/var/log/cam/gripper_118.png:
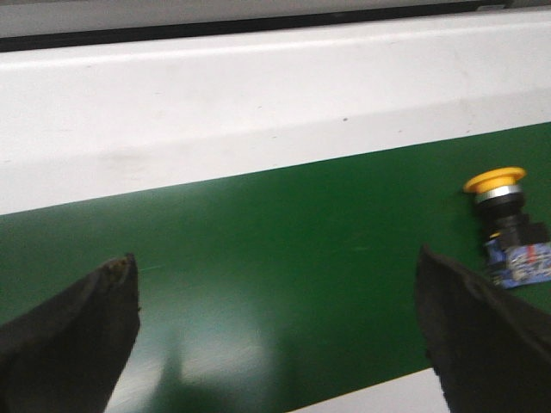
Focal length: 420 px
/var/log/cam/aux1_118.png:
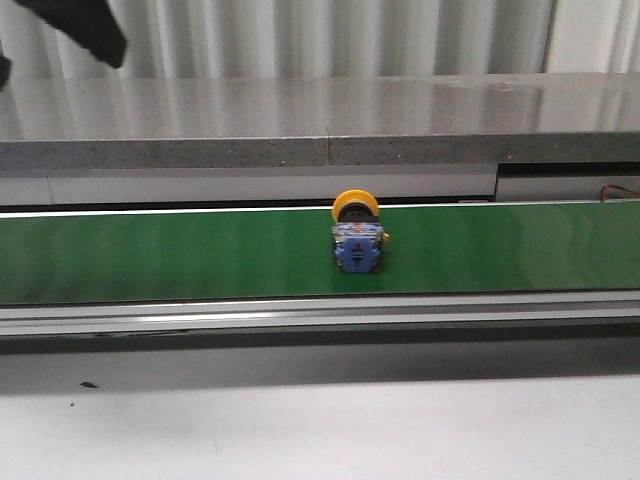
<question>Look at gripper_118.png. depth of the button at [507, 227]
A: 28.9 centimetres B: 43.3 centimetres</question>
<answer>A</answer>
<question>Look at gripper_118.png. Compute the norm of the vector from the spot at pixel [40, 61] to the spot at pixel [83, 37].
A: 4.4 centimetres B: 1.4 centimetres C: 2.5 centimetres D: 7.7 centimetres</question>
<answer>A</answer>
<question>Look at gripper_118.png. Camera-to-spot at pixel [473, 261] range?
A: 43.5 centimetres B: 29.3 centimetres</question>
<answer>B</answer>
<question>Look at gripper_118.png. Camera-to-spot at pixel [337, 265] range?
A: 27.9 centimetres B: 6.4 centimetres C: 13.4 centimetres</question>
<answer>A</answer>
